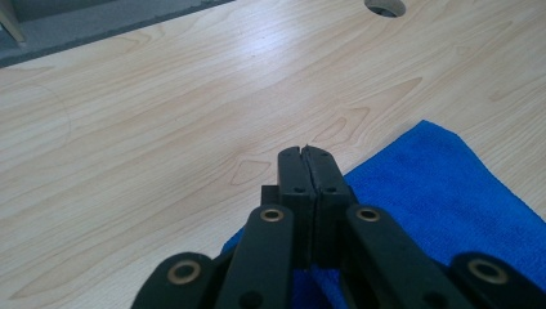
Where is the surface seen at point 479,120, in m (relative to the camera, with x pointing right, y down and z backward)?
(0.176, -0.029, -0.236)

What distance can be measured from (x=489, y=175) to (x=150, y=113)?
25.5cm

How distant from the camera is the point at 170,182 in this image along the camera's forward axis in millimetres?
183

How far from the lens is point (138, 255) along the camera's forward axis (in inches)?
6.21

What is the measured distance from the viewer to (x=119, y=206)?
17.1 centimetres

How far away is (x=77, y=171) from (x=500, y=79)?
36.7cm

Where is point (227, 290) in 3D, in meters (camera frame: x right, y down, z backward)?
(-0.008, 0.025, -0.050)

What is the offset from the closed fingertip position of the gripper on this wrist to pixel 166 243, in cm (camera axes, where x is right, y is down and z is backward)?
(-7.2, 4.5, -4.9)

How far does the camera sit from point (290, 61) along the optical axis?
0.256m

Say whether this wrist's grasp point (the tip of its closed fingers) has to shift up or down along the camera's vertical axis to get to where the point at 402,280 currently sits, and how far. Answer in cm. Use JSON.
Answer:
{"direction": "down", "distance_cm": 1.6}

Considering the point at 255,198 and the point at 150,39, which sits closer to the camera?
the point at 255,198

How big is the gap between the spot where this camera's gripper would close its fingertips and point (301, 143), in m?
0.097

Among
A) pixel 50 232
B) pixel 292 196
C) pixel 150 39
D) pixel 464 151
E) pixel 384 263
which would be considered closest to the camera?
pixel 384 263

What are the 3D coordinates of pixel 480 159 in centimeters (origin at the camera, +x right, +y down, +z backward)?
(16.0, 0.3, -21.4)

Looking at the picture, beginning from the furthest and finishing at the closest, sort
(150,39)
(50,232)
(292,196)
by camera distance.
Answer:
1. (150,39)
2. (50,232)
3. (292,196)

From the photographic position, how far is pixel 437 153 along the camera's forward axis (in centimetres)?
20.7

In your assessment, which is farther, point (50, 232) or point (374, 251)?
point (50, 232)

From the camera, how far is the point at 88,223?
16.5 cm

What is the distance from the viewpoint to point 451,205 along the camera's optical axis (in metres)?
0.187

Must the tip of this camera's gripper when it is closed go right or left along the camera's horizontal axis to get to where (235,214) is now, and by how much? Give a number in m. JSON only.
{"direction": "left", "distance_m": 0.034}

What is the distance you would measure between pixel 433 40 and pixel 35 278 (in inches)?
14.85

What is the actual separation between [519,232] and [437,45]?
197 mm

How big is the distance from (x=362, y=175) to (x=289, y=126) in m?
0.065

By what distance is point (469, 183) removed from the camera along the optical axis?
19.7 centimetres

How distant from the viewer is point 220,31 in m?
0.271

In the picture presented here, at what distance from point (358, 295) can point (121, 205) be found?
15.4 centimetres

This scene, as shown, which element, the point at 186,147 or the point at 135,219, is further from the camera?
the point at 186,147
